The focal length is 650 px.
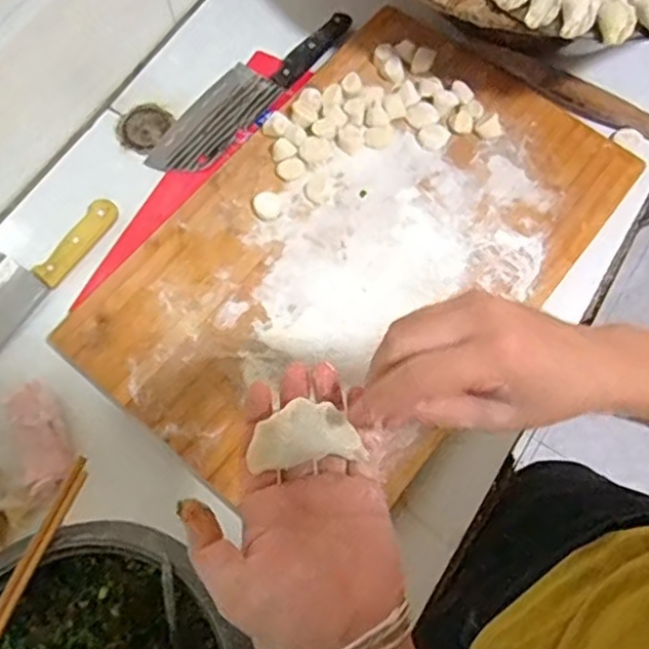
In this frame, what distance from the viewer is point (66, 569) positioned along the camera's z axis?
538mm

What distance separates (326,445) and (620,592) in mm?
223

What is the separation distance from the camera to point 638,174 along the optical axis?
713mm

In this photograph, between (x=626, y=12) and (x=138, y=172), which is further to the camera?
(x=138, y=172)

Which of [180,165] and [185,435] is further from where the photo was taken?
[180,165]

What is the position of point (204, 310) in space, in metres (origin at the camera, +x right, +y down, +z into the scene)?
(-0.124, -0.015, 0.673)

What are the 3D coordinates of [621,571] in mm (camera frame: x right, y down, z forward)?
(193, 160, 425)

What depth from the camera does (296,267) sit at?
0.687 metres

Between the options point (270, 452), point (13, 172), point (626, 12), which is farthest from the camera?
point (13, 172)

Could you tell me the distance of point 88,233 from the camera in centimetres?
71.4

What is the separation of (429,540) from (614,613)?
0.254 meters

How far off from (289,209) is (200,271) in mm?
118

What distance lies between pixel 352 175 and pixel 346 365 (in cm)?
21.8

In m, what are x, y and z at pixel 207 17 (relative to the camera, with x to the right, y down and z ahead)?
(-0.153, -0.401, 0.845)

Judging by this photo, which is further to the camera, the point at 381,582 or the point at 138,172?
the point at 138,172

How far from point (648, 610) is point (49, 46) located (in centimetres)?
76.3

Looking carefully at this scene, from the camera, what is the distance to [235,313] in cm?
67.2

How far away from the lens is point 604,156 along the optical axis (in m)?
0.725

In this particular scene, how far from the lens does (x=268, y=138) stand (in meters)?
0.732

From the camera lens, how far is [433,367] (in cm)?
29.3

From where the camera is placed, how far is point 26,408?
25.18 inches

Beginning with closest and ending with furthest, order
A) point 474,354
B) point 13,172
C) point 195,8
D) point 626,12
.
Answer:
1. point 474,354
2. point 626,12
3. point 13,172
4. point 195,8

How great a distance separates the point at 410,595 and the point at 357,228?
0.373m
